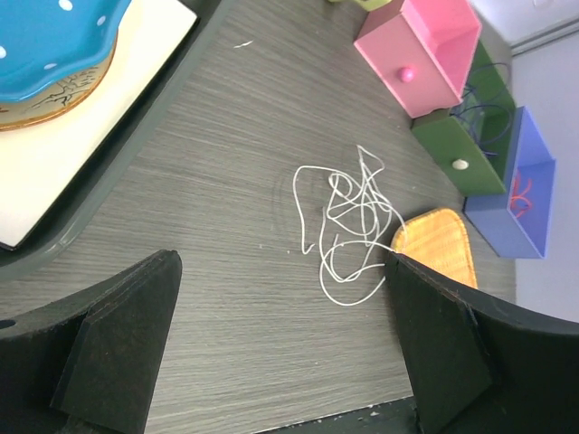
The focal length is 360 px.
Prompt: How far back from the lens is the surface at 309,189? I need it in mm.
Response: 392 millimetres

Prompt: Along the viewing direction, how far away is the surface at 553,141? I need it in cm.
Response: 75.2 centimetres

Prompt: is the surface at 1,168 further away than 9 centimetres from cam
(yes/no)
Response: yes

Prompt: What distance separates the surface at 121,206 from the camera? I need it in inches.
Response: 10.7 inches

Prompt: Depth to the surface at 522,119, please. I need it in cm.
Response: 61.3 centimetres

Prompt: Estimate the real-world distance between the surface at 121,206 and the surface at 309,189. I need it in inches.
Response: 7.6 inches

